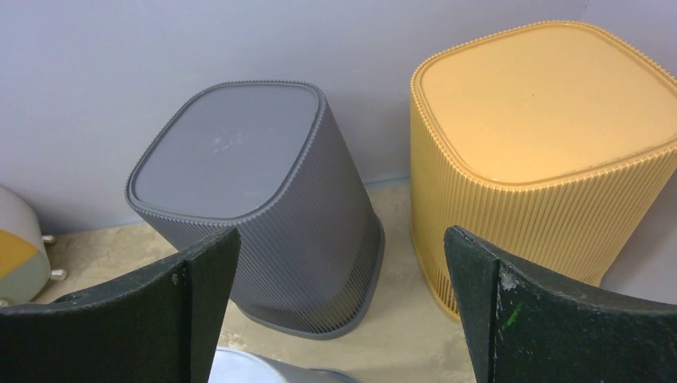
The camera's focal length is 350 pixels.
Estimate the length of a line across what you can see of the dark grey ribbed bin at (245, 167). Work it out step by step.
True size ~ 36.4 cm
Edge pixels: (182, 108), (374, 288)
Size in the image = sqrt((374 - 182)**2 + (288 - 108)**2) = 263 px
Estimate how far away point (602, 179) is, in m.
0.25
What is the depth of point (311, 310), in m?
0.45
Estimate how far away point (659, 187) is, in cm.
29.0
